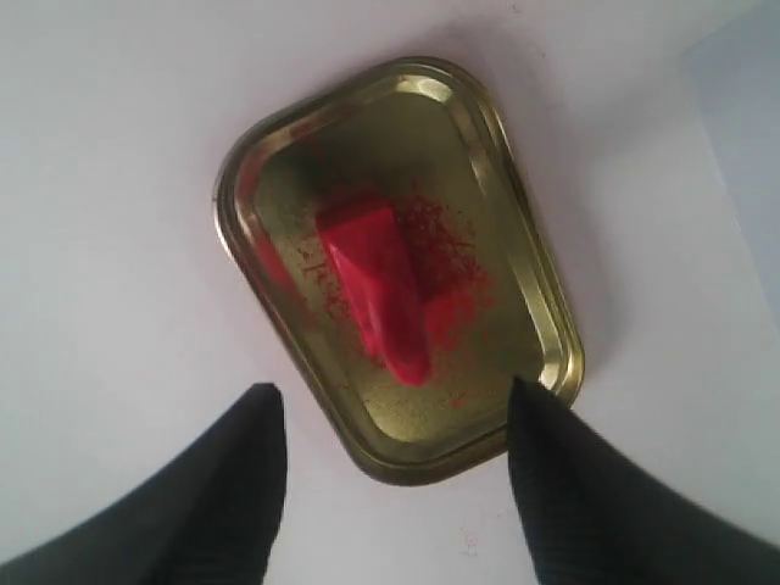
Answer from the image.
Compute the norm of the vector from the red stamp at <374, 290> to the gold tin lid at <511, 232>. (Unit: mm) 59
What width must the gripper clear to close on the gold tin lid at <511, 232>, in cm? 8.5
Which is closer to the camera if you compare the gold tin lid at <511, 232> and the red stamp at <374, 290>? red stamp
